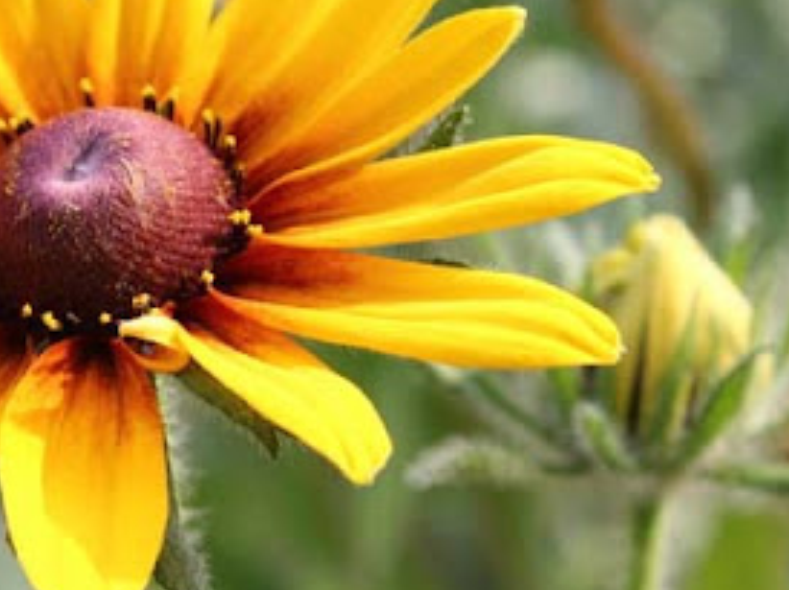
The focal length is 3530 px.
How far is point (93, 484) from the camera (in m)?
0.238
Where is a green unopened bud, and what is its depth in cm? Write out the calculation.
Position in the image: (669, 323)
Edge pixels: (663, 217), (672, 433)
Apparent size = √((672 - 663)² + (433 - 217)²) = 216 px
Physical size ≈ 1.6 cm
Distance from the camera = focal length × physical size / apparent size = 3530 × 1.6 / 216 = 26.1 cm
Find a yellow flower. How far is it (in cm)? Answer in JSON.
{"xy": [79, 217], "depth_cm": 26.0}
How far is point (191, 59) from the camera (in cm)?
26.9
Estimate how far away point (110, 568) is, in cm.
22.9
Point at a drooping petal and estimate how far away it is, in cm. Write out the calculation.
Position in the image: (418, 309)
Edge pixels: (220, 280), (617, 341)
Apparent size = √((617 - 220)² + (341 - 280)²) = 402 px
Physical size ≈ 2.7 cm
Distance from the camera = focal length × physical size / apparent size = 3530 × 2.7 / 402 = 23.7 cm
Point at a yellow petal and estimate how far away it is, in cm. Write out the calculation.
Position in the image: (453, 191)
Edge pixels: (260, 220), (649, 165)
Apparent size = √((649 - 260)² + (220 - 165)²) = 393 px
Physical size ≈ 2.7 cm
Distance from the camera = focal length × physical size / apparent size = 3530 × 2.7 / 393 = 24.3 cm
